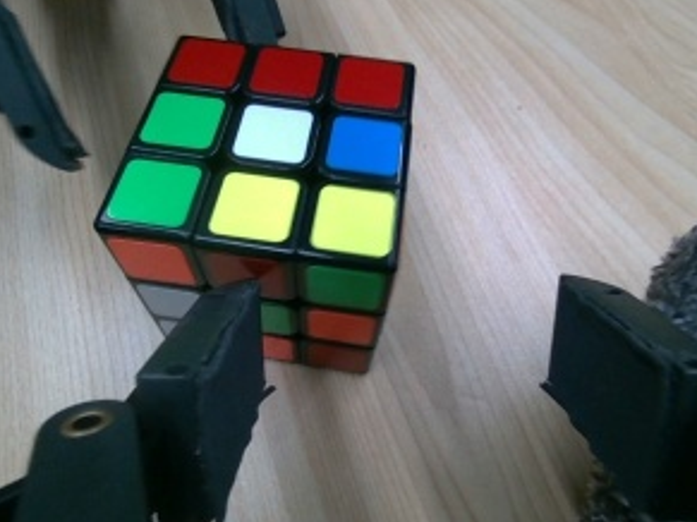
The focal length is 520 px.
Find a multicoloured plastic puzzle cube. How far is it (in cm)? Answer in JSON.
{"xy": [257, 195], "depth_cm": 8.5}
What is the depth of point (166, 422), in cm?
6.3
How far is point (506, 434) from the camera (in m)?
0.137
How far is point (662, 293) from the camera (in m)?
0.098
